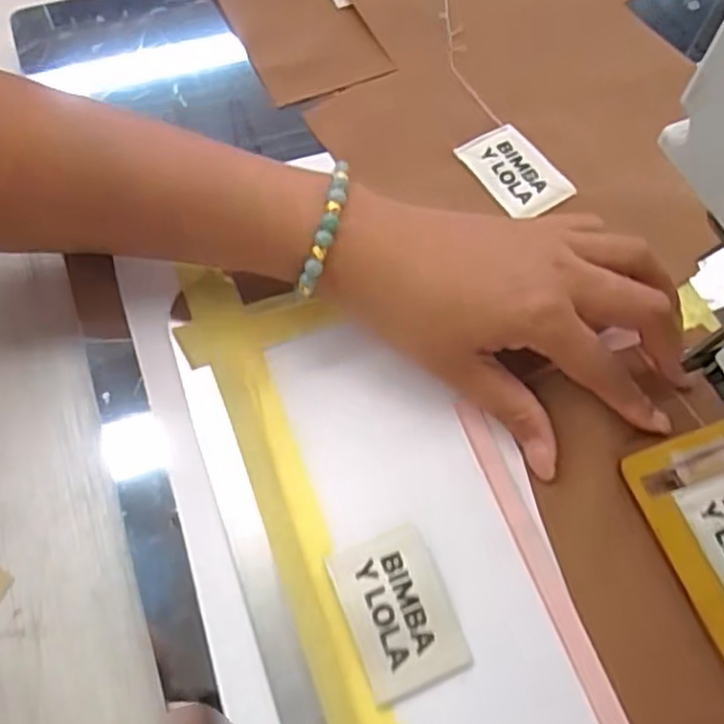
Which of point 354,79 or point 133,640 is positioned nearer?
point 133,640

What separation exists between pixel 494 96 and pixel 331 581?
0.283 meters

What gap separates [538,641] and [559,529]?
0.045m

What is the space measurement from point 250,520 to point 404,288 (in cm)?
12.7

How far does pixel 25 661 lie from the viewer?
30.4 centimetres

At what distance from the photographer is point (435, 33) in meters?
0.434

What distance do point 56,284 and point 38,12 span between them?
0.178 meters

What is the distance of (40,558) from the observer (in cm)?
32.3

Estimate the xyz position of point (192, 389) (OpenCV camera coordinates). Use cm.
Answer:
(-7.8, 1.2, 34.3)

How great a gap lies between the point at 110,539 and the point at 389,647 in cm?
12.8

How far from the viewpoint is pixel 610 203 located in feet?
1.271

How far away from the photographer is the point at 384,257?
0.307m

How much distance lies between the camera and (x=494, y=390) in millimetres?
318

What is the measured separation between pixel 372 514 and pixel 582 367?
0.108m

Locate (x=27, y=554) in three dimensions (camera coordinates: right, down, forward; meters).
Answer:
(-0.143, 0.082, 0.323)

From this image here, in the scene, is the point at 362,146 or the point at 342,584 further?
the point at 362,146

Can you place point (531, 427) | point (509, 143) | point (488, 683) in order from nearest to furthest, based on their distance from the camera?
point (488, 683)
point (531, 427)
point (509, 143)

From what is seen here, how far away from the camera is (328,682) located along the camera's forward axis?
0.290 meters

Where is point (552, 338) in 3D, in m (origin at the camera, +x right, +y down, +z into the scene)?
(0.077, -0.010, 0.303)

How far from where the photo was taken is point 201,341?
347mm

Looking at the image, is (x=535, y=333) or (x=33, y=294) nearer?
(x=535, y=333)

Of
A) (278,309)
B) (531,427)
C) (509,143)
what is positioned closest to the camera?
(531,427)

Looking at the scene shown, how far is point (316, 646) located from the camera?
294 mm
